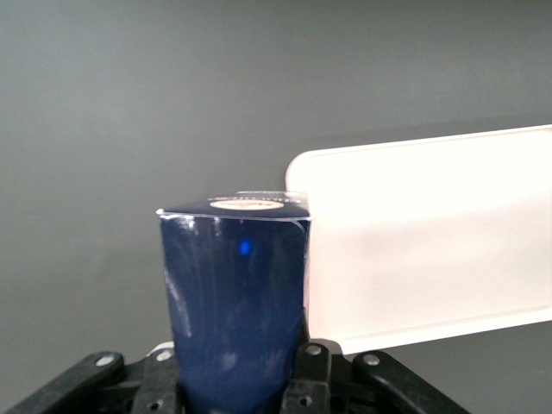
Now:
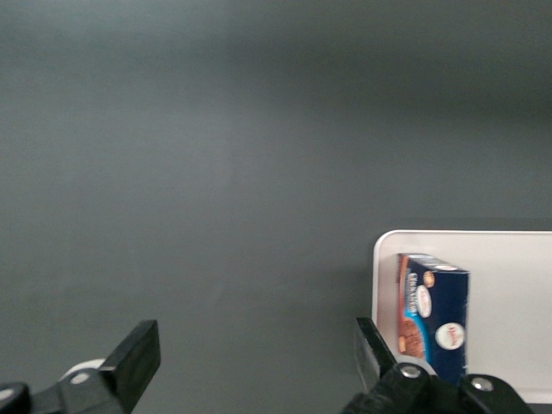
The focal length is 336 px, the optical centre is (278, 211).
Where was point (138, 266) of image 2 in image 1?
[8, 246]
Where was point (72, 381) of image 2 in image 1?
on the gripper
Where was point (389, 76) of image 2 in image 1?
out of view
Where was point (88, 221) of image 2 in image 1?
out of view
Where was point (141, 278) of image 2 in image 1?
[15, 261]
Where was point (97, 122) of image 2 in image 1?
out of view
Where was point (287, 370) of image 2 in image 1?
hidden
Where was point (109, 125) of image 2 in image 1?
out of view
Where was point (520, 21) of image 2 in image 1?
out of view
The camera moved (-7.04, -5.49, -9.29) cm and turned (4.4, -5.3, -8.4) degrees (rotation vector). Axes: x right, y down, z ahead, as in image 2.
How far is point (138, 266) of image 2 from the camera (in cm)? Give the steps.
Match in image 1: (8, 246)
Lens distortion: small
Corrected for the turn = (8, 246) rotated by (-4.4, 5.3, 8.4) degrees = (50, 234)
Shift in x = 50 - 138 = -88 px
Pixels from centre = 50 - 278 = -228 px
Depth = (focal length · move right - pixels from centre · move ahead) / shift = (336 · (-7.04) - (-228) · (-9.29)) / (-88) = (-2365.44 - 2118.12) / (-88) = -4483.56 / (-88) = 50.9 cm
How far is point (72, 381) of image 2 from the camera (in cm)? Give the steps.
Match in image 1: it moves with the camera, so can't triangulate
Depth by eye ≈ 10.3 cm
